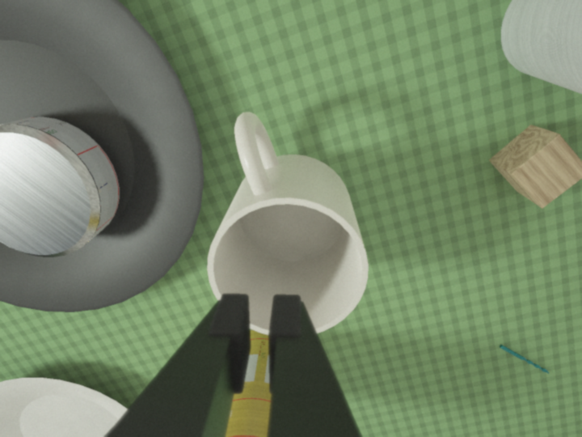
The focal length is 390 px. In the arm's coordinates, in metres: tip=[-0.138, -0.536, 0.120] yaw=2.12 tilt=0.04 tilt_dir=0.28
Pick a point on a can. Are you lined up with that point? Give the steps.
Can: at (53, 187)
Spot straight below the gripper: (288, 162)
Offset right in the picture ≈ -0.137 m
Offset up in the picture ≈ -0.008 m
Picture right, in the arm's axes = (cos(yaw), sin(yaw)) = (cos(2.12), sin(2.12)) = (-0.522, 0.853)
Picture up, in the arm's axes = (-sin(yaw), cos(yaw)) = (-0.853, -0.522)
Move = offset right × picture right + offset up × picture up = -0.137 × (-0.522, 0.853) + (-0.008) × (-0.853, -0.522) = (0.078, -0.113) m
Target = tip + move = (-0.138, -0.536) + (0.078, -0.113) = (-0.060, -0.649) m
Length of the move = √(0.078² + (-0.113)²) = 0.137 m
Lined up (within 0.02 m)? 0.137 ≥ 0.02, so no
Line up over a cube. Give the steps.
Cube: at (538, 165)
Spot straight below the gripper: (288, 162)
Offset right in the picture ≈ 0.143 m
Offset up in the picture ≈ 0.007 m
Picture right, in the arm's axes = (cos(yaw), sin(yaw)) = (cos(2.12), sin(2.12)) = (-0.522, 0.853)
Picture up, in the arm's axes = (-sin(yaw), cos(yaw)) = (-0.853, -0.522)
Move = offset right × picture right + offset up × picture up = 0.143 × (-0.522, 0.853) + 0.007 × (-0.853, -0.522) = (-0.081, 0.118) m
Target = tip + move = (-0.138, -0.536) + (-0.081, 0.118) = (-0.219, -0.418) m
Length of the move = √((-0.081)² + 0.118²) = 0.143 m
Already lined up (within 0.02 m)? 0.143 ≥ 0.02, so no
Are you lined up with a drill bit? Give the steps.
Drill bit: at (522, 358)
Spot straight below the gripper: (288, 162)
Offset right in the picture ≈ 0.187 m
Offset up in the picture ≈ -0.157 m
Picture right, in the arm's axes = (cos(yaw), sin(yaw)) = (cos(2.12), sin(2.12)) = (-0.522, 0.853)
Picture up, in the arm's axes = (-sin(yaw), cos(yaw)) = (-0.853, -0.522)
Move = offset right × picture right + offset up × picture up = 0.187 × (-0.522, 0.853) + (-0.157) × (-0.853, -0.522) = (0.036, 0.241) m
Target = tip + move = (-0.138, -0.536) + (0.036, 0.241) = (-0.102, -0.295) m
Length of the move = √(0.036² + 0.241²) = 0.244 m
Lined up (within 0.02 m)? 0.244 ≥ 0.02, so no
